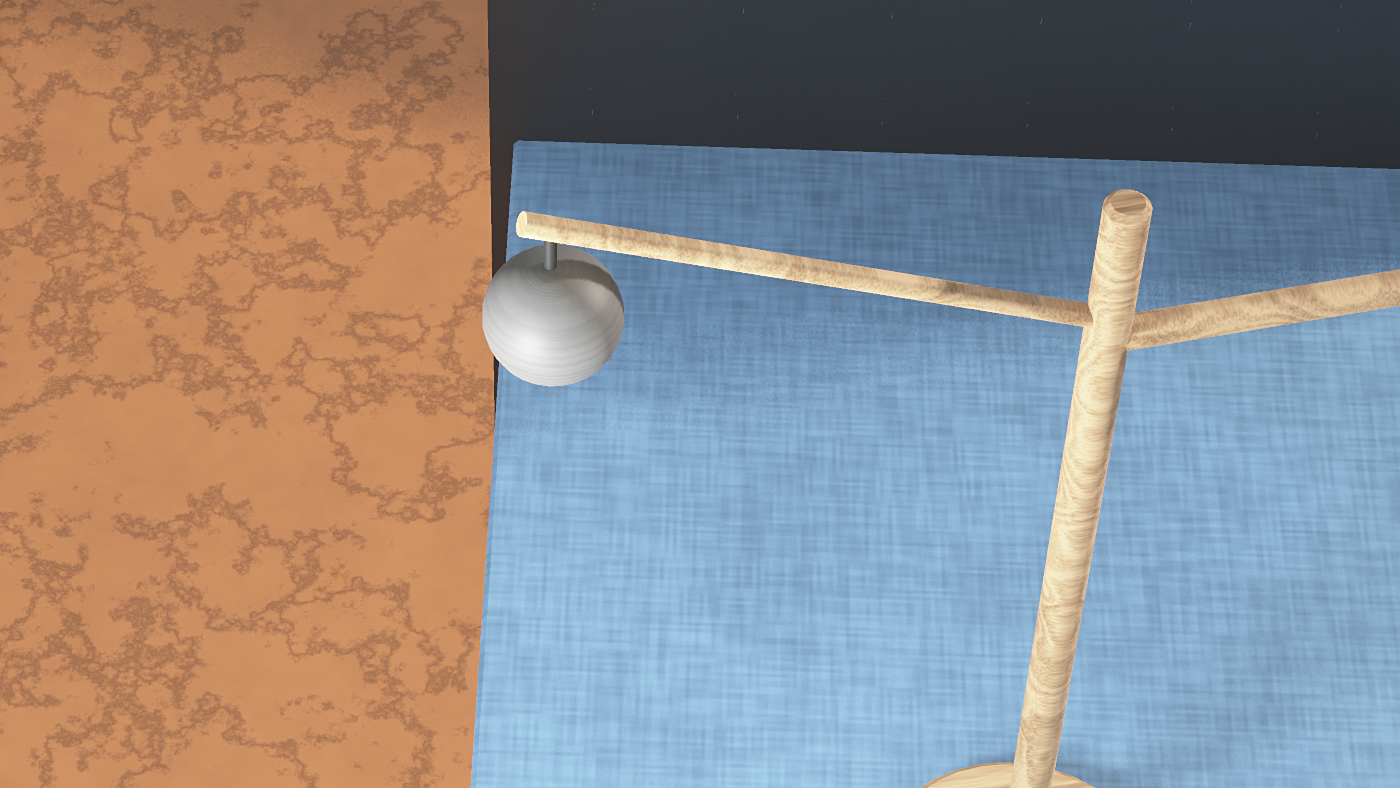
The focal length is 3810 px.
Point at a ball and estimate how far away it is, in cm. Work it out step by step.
Position in the image: (553, 316)
Edges: (482, 315), (623, 315)
Span in the image = 623 − 482 = 141 px
Real span ≈ 3.9 cm
Distance from the camera = focal length × real span ÷ span in the image = 3810 × 3.9 ÷ 141 = 105.4 cm
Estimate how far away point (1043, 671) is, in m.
1.245
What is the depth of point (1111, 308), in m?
1.109
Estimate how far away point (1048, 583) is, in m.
1.213
